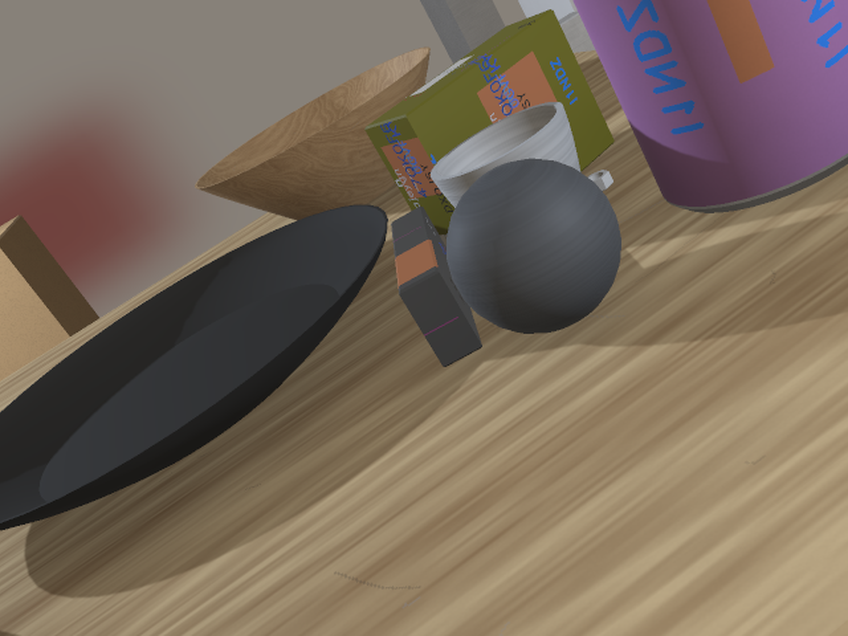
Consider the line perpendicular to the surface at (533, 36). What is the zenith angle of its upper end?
90°

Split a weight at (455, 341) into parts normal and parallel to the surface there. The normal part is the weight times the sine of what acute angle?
0°

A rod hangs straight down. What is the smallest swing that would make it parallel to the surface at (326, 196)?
41°

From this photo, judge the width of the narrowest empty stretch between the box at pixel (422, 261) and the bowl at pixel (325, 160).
0.144 metres

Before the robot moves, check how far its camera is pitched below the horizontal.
20°

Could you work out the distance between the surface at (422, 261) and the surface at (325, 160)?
0.221 metres

